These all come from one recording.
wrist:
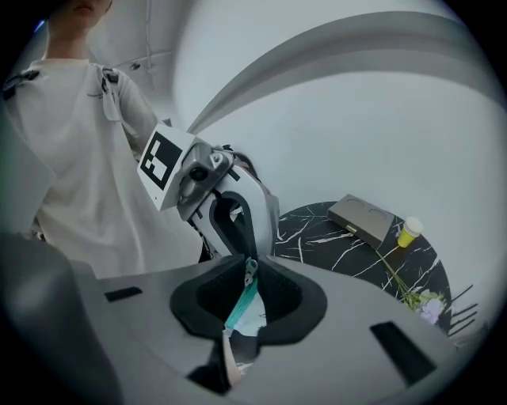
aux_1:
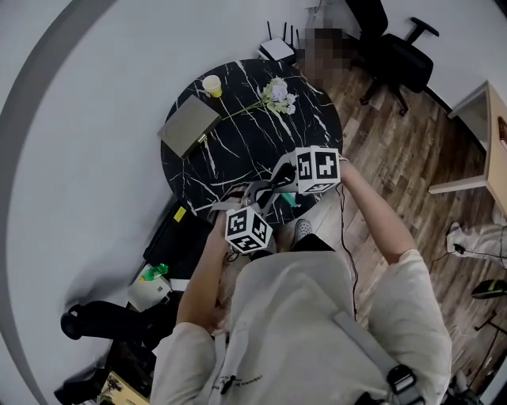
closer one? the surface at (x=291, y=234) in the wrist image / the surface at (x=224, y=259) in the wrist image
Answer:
the surface at (x=224, y=259) in the wrist image
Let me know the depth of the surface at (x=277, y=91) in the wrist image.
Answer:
57.0 centimeters
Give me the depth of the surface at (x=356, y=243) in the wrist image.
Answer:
33.4 centimeters
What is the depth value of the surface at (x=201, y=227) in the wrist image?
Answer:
13.4 centimeters
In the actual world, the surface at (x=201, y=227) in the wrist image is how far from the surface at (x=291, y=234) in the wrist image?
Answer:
39.1 centimeters
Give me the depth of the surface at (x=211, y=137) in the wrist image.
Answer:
163.7 centimeters
